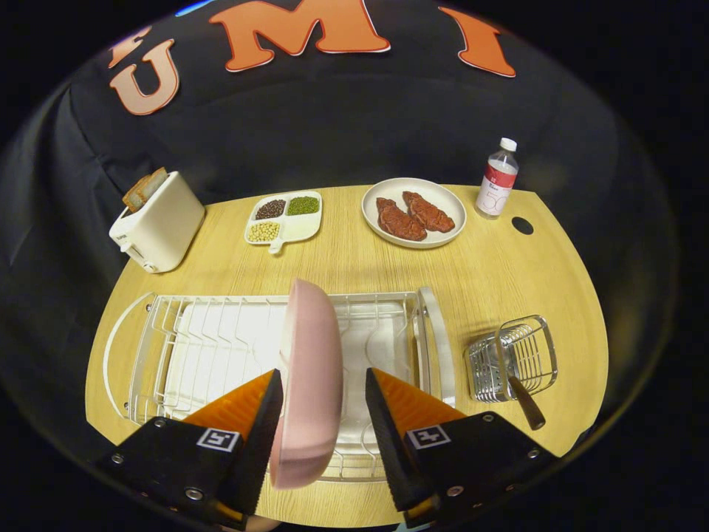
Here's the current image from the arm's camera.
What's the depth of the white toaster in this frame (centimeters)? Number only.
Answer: 32.7
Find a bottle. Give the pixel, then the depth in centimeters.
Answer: (498, 179), 34.9 cm
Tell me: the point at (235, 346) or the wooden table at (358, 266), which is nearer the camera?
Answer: point at (235, 346)
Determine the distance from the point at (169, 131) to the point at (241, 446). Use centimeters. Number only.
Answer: 72.9
